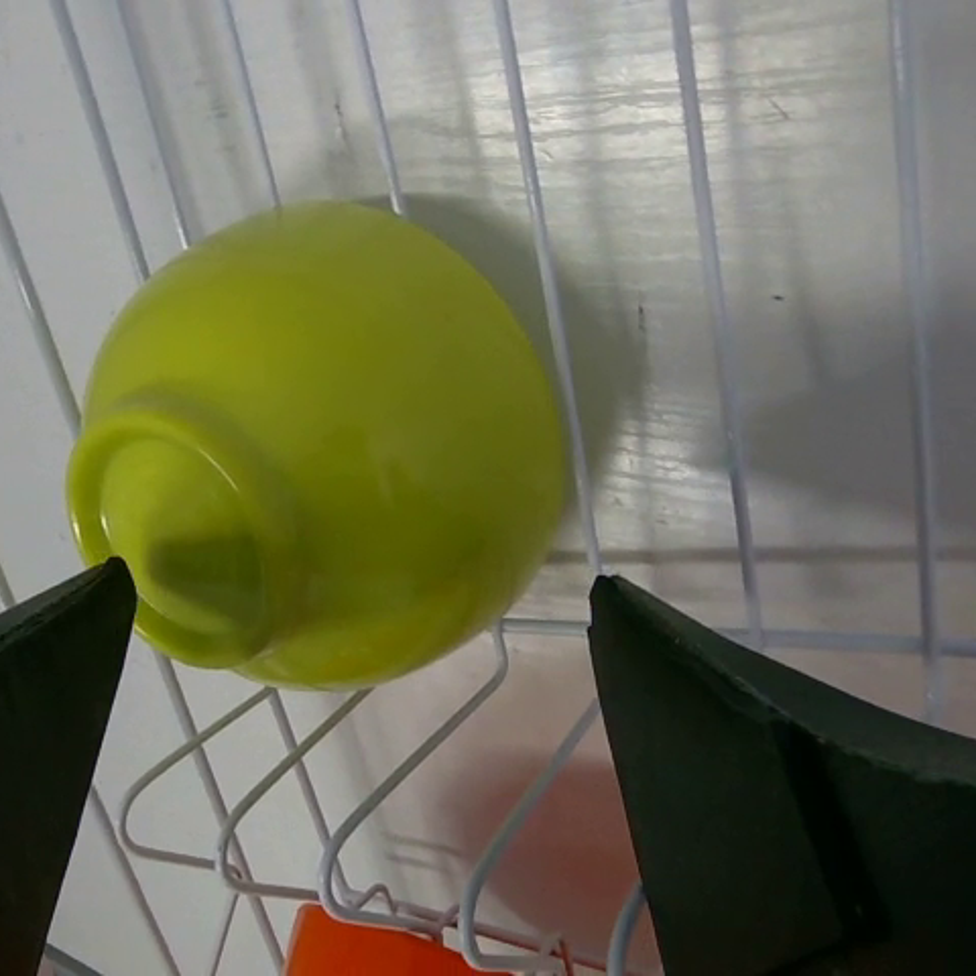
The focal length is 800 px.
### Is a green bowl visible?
Yes

